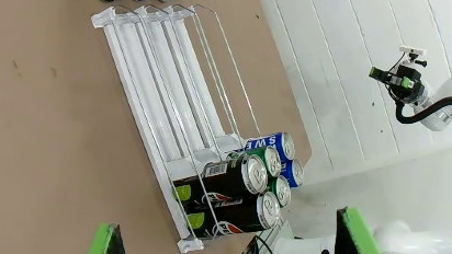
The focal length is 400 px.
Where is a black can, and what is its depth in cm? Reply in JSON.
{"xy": [253, 212], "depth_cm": 52.6}
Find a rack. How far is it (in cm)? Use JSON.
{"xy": [170, 97], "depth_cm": 64.8}
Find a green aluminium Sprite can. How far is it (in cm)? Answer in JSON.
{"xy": [268, 152], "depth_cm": 60.7}
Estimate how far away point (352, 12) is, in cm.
206.5
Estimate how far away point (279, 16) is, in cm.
222.4
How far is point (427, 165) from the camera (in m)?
2.014
